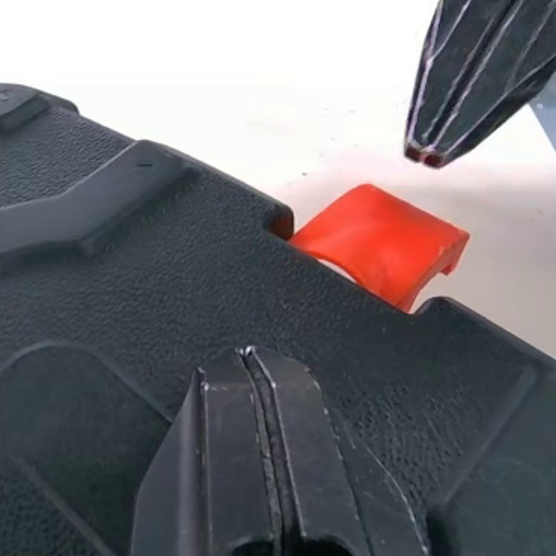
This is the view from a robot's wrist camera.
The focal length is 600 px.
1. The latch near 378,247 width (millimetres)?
approx. 28mm
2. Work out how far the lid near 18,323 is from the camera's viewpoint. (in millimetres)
approx. 111mm
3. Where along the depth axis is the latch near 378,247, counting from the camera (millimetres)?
approx. 125mm
